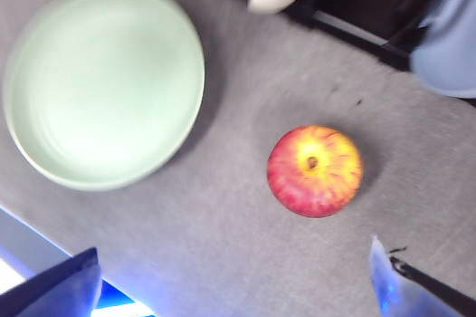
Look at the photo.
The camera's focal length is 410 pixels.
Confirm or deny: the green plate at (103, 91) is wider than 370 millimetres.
nope
